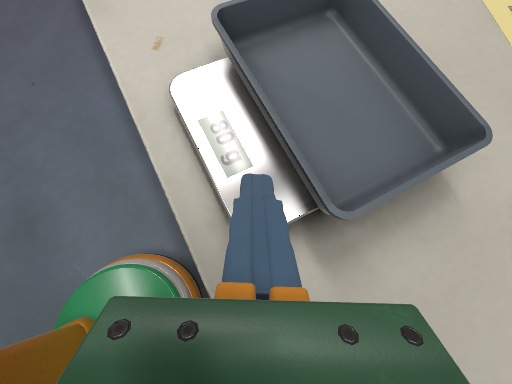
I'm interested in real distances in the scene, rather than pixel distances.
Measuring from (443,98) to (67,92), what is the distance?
142.4cm

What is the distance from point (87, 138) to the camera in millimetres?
1022

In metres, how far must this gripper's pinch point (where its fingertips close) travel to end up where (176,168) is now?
0.08

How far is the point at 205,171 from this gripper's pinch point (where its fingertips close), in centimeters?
6.1

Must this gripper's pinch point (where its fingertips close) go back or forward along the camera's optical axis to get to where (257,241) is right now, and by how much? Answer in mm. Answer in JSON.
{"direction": "back", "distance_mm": 70}

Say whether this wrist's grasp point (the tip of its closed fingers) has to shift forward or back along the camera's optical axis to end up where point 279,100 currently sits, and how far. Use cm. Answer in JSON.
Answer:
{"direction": "forward", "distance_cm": 4.2}

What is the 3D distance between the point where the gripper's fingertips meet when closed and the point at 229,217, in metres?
0.04

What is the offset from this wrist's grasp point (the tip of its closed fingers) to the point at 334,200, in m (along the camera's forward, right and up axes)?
(0.017, 0.062, -0.012)

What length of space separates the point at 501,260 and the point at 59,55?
1.68 meters

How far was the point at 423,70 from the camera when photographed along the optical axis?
19.4 cm

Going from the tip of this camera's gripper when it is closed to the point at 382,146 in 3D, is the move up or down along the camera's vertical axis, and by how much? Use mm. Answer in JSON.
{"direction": "up", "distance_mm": 34}

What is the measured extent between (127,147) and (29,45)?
0.79 m

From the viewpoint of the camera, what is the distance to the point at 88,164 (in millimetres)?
986

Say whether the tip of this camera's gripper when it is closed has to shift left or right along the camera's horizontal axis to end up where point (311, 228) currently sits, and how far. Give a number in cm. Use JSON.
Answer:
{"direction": "right", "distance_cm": 4.7}

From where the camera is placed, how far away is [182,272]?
781 mm

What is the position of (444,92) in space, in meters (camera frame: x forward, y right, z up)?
(0.187, 0.152, 0.080)

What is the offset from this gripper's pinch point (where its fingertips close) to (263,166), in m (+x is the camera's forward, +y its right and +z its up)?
(0.024, 0.006, 0.016)

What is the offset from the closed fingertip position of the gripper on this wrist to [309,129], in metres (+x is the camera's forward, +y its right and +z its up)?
(0.035, 0.047, 0.049)

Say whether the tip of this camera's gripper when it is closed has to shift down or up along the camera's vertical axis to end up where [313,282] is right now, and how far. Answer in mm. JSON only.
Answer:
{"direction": "down", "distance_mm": 77}

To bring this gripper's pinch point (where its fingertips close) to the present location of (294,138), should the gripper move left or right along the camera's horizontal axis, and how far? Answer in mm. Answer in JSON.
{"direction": "right", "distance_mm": 33}
